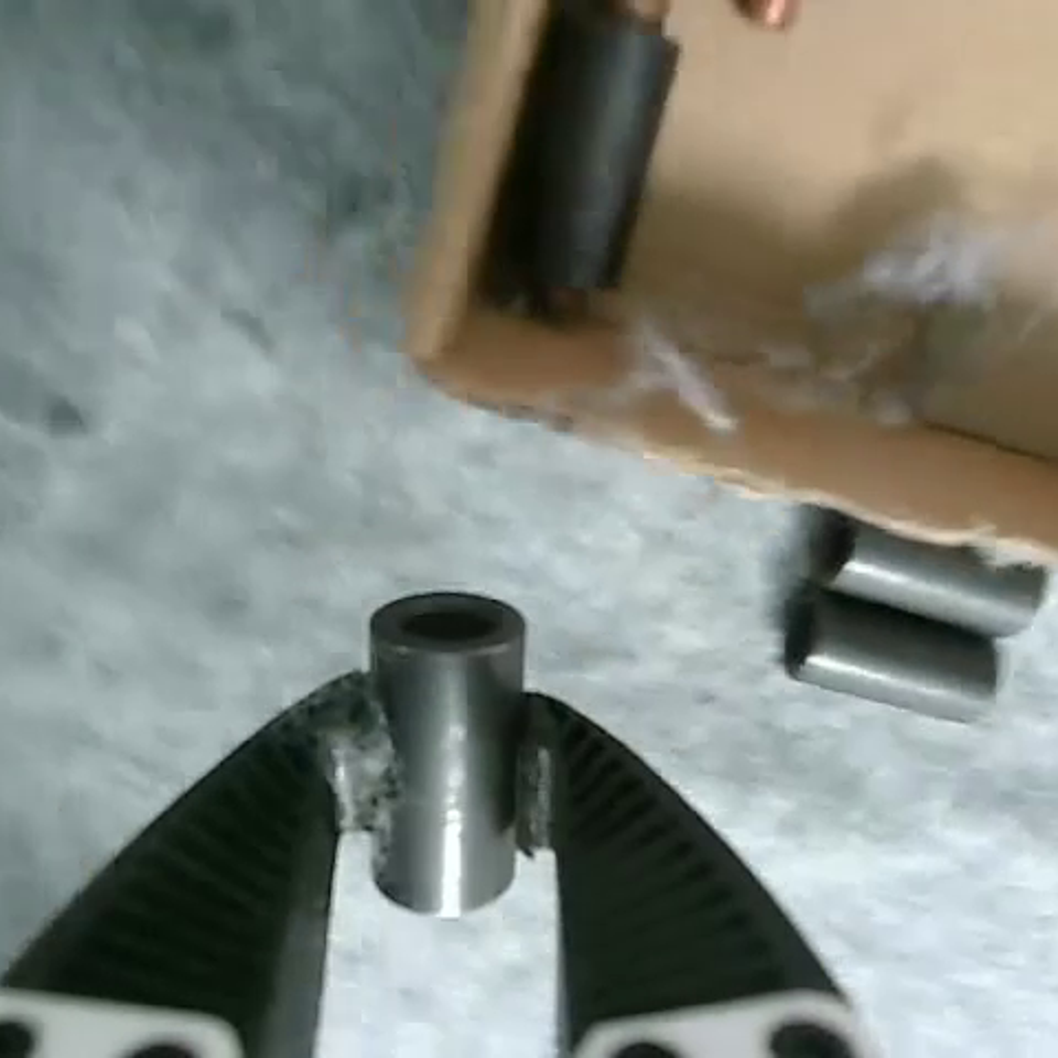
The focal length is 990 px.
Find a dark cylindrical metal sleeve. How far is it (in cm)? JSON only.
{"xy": [446, 651], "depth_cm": 11.0}
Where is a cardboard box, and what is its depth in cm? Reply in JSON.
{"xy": [992, 126], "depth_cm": 15.5}
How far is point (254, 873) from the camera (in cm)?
9.4
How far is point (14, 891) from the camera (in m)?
0.221
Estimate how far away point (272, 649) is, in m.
0.196
